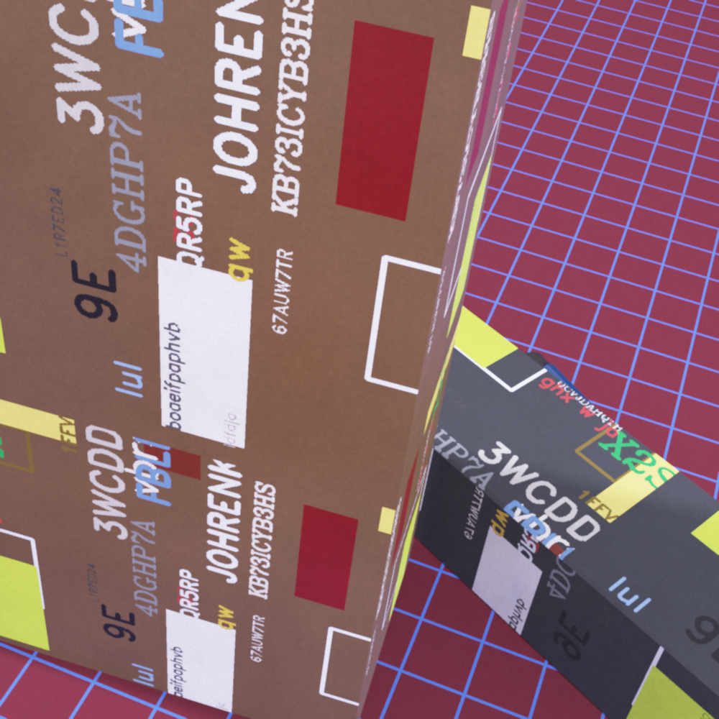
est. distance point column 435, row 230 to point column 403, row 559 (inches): 5.1
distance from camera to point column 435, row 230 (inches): 6.3
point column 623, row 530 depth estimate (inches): 10.5
